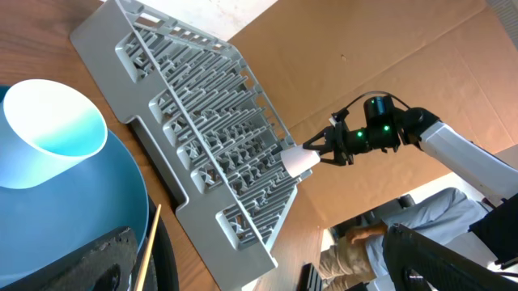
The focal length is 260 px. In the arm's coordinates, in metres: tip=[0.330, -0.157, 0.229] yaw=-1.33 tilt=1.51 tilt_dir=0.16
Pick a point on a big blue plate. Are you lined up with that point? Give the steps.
Big blue plate: at (58, 214)
Spot straight below the gripper: below the image
Gap right in the image ≈ -0.025 m
Gap up in the image ≈ 0.119 m
Image right, in the arm's axes = (cos(yaw), sin(yaw)) = (cos(-1.33), sin(-1.33)) = (0.238, -0.971)
Image up, in the arm's axes = (-sin(yaw), cos(yaw)) = (0.971, 0.238)
Move = gap right × image right + gap up × image up = -0.025 × (0.238, -0.971) + 0.119 × (0.971, 0.238) = (0.110, 0.053) m
New position = tip + move = (0.330, -0.157) + (0.110, 0.053) = (0.440, -0.104) m
Distance to move = √(0.110² + 0.053²) = 0.122 m
Lined up (within 0.02 m)? 0.122 ≥ 0.02, so no
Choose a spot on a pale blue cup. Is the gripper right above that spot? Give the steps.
Pale blue cup: at (53, 124)
Spot straight below the gripper: below the image
Gap right in the image ≈ -0.090 m
Gap up in the image ≈ 0.162 m
Image right, in the arm's axes = (cos(yaw), sin(yaw)) = (cos(-1.33), sin(-1.33)) = (0.238, -0.971)
Image up, in the arm's axes = (-sin(yaw), cos(yaw)) = (0.971, 0.238)
Move = gap right × image right + gap up × image up = -0.090 × (0.238, -0.971) + 0.162 × (0.971, 0.238) = (0.136, 0.126) m
New position = tip + move = (0.330, -0.157) + (0.136, 0.126) = (0.466, -0.031) m
Distance to move = √(0.136² + 0.126²) = 0.185 m
Lined up (within 0.02 m)? 0.185 ≥ 0.02, so no
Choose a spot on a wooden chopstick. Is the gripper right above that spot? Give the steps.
Wooden chopstick: at (142, 271)
Spot straight below the gripper: below the image
Gap right in the image ≈ 0.077 m
Gap up in the image ≈ 0.107 m
Image right, in the arm's axes = (cos(yaw), sin(yaw)) = (cos(-1.33), sin(-1.33)) = (0.238, -0.971)
Image up, in the arm's axes = (-sin(yaw), cos(yaw)) = (0.971, 0.238)
Move = gap right × image right + gap up × image up = 0.077 × (0.238, -0.971) + 0.107 × (0.971, 0.238) = (0.122, -0.049) m
New position = tip + move = (0.330, -0.157) + (0.122, -0.049) = (0.452, -0.206) m
Distance to move = √(0.122² + (-0.049)²) = 0.131 m
Lined up (within 0.02 m)? 0.131 ≥ 0.02, so no
